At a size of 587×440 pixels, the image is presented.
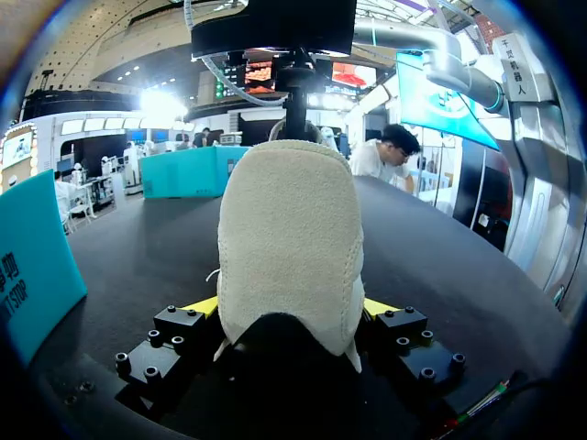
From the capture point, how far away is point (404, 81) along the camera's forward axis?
3.302 feet

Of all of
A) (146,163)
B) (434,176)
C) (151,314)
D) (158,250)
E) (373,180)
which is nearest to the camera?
(151,314)

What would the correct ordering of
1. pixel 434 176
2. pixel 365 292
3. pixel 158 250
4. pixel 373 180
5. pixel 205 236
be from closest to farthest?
pixel 365 292
pixel 158 250
pixel 205 236
pixel 373 180
pixel 434 176

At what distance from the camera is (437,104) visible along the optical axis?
94.3 cm

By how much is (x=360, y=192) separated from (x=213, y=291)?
0.564 m

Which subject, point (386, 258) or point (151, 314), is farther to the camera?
point (386, 258)

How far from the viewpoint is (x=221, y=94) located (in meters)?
5.160

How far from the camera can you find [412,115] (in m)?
1.086

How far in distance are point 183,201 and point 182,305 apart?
15.71 inches

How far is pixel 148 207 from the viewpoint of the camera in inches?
16.21

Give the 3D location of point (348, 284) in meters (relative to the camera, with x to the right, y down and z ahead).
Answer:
(0.021, 0.022, 0.068)

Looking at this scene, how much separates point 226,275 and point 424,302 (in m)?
0.179

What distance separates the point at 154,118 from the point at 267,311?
689.2cm

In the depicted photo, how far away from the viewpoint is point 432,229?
1.048 feet

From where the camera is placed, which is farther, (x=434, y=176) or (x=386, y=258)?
(x=434, y=176)

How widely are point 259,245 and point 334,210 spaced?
30mm

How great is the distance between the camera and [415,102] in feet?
3.388

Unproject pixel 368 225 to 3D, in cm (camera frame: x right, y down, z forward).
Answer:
(13.7, 0.3, 33.0)

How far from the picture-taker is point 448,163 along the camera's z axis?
213.0 cm

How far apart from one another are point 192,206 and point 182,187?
0.404 feet

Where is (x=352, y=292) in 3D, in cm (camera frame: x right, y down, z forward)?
(2.4, 2.7, 7.0)

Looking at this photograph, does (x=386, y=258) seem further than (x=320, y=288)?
Yes

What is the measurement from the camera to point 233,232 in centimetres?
7.1
